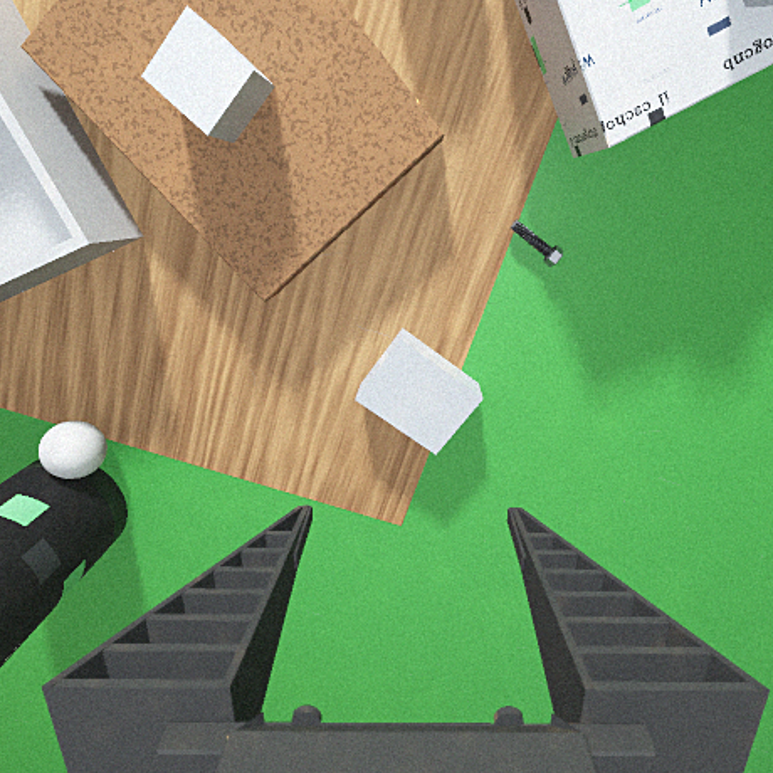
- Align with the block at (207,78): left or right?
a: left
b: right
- a
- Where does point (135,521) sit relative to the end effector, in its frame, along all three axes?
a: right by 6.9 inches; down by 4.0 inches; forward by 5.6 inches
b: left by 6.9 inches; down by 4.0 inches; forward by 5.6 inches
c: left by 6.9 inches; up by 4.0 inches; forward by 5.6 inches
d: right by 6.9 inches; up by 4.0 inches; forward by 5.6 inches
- b
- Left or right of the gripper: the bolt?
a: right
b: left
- a
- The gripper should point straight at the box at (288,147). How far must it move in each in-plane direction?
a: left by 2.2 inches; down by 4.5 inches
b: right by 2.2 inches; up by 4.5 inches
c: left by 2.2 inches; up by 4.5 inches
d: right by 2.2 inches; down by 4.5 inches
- c
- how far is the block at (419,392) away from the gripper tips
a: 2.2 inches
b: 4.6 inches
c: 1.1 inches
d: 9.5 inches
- b
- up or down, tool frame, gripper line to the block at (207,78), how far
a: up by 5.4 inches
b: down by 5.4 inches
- a
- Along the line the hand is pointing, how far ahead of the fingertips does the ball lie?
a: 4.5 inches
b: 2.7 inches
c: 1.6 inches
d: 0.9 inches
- a
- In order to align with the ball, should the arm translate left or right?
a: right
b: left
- b
